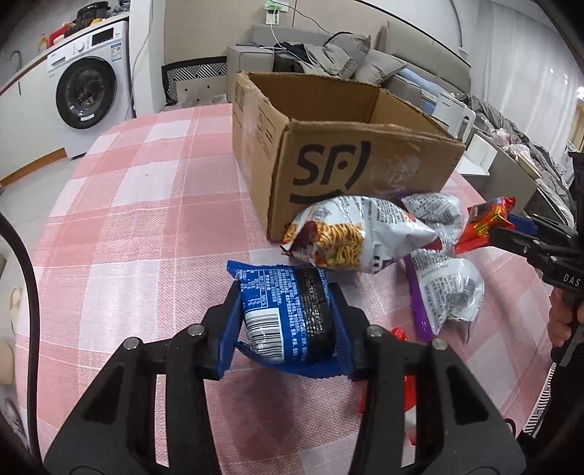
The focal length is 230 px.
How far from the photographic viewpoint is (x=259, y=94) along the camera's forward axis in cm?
17.6

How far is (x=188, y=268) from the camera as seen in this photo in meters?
0.199

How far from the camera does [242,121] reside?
242 millimetres

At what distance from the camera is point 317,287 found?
0.115m

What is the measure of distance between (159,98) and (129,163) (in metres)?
1.941

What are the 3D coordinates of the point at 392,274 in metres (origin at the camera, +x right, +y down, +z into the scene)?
(0.113, 0.048, 0.219)

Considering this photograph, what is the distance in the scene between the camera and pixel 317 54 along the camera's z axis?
4.872 feet

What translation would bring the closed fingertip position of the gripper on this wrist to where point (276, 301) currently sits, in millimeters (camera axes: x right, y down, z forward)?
(-5, 1, -23)

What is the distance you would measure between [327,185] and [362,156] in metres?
0.040

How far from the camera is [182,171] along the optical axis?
0.980 ft

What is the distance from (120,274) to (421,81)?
2.870 m

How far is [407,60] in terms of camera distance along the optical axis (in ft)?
6.513

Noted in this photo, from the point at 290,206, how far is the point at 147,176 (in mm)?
239

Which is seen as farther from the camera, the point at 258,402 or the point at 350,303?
the point at 350,303

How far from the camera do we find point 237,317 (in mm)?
97

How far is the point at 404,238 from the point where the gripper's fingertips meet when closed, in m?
0.084

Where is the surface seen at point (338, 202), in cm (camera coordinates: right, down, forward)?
(3.3, -1.7, 14.0)

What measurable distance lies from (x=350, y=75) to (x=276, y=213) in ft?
7.009

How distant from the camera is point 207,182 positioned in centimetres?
28.7

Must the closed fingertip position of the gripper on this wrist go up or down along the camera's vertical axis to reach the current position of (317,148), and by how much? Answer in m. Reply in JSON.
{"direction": "up", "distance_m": 0.094}

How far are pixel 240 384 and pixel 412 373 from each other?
129mm

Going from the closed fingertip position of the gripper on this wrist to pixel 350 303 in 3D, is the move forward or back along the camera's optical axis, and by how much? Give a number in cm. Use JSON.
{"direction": "forward", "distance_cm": 6.2}

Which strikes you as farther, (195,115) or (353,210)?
(195,115)

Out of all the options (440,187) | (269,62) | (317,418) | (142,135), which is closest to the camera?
(317,418)

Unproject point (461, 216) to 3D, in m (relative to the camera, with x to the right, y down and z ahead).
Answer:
(0.204, -0.015, 0.203)

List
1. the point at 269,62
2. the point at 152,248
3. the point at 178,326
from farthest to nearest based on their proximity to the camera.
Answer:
the point at 269,62, the point at 152,248, the point at 178,326

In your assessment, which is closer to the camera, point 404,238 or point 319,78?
point 404,238
